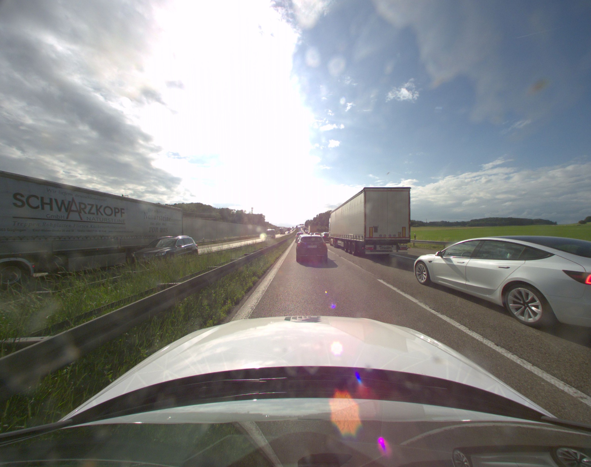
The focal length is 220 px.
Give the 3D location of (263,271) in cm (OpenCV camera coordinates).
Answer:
(-140, 150, 853)

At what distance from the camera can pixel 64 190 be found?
31.3 feet

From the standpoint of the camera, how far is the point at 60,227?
9.36 meters

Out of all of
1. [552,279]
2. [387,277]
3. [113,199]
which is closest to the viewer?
[552,279]

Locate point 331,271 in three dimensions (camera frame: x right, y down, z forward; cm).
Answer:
(126, 154, 874)

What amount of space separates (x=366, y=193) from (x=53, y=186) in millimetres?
14202

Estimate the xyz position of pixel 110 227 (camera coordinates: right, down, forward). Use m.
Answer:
(-10.07, -0.23, 11.77)

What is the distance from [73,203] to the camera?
32.6 ft

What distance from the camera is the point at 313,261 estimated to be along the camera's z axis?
39.5ft

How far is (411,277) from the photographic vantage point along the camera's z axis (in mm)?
7379

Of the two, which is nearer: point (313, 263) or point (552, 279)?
point (552, 279)

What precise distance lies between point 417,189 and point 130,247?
1682cm

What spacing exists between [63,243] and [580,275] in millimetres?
15491

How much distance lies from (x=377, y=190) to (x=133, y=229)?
1457 cm

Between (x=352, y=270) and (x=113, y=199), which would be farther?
(x=113, y=199)

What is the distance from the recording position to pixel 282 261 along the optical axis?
40.0ft

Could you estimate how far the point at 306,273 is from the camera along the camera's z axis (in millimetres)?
8384

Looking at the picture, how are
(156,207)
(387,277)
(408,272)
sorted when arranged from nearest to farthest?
(387,277) < (408,272) < (156,207)

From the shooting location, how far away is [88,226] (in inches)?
416

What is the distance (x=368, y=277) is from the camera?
7575mm

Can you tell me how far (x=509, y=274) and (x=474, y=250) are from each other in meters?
0.96

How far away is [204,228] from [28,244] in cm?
5131

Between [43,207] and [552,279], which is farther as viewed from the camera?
[43,207]
